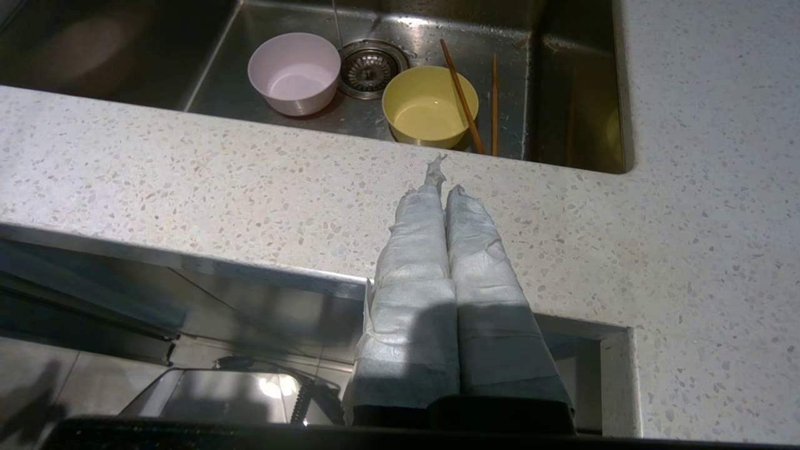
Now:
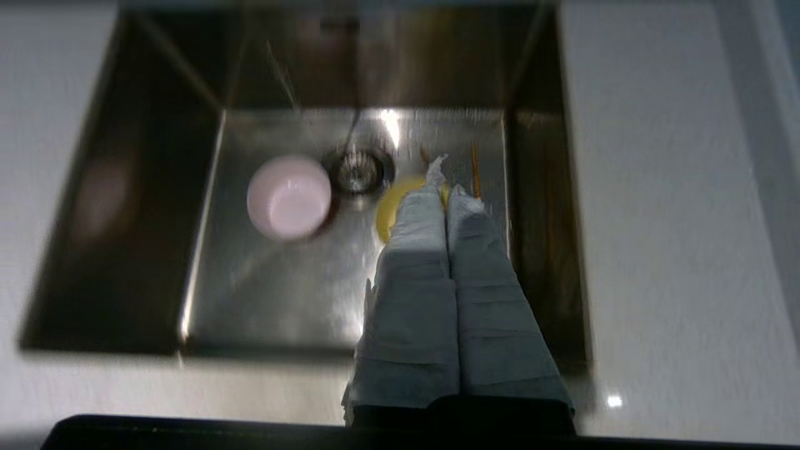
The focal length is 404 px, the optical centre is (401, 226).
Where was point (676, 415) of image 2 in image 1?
[733, 222]
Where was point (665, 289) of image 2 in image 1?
[721, 102]
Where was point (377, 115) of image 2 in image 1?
[400, 18]
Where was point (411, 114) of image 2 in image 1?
[435, 22]
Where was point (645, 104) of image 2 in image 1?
out of view
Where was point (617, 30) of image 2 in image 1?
out of view
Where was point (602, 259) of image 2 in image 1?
[646, 66]
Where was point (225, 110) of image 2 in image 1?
out of view
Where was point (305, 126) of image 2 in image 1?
[323, 20]
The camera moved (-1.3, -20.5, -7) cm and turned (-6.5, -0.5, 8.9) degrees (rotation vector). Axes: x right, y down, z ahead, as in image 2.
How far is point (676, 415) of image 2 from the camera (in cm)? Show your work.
Same point in image 1: (733, 222)
Lens distortion: small
Corrected for the turn = (733, 222) rotated by (6.5, 0.5, -8.9) degrees = (736, 123)
Disparity in y = 123 - 415 = -292 px
Pixels from centre = 123 - 226 = -103 px
Depth = (focal length · move down - pixels from centre · move ahead) / disparity = (404 · (-20.5) - (-103) · (-7)) / (-292) = (-8282 - 721) / (-292) = -9003 / (-292) = 30.8 cm
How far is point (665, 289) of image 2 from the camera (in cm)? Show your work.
Same point in image 1: (721, 102)
Lens distortion: small
Corrected for the turn = (721, 102) rotated by (6.5, 0.5, -8.9) degrees = (715, -3)
Disparity in y = -3 - 289 = -292 px
Pixels from centre = -3 - 226 = -229 px
Depth = (focal length · move down - pixels from centre · move ahead) / disparity = (404 · (-20.5) - (-229) · (-7)) / (-292) = (-8282 - 1603) / (-292) = -9885 / (-292) = 33.9 cm
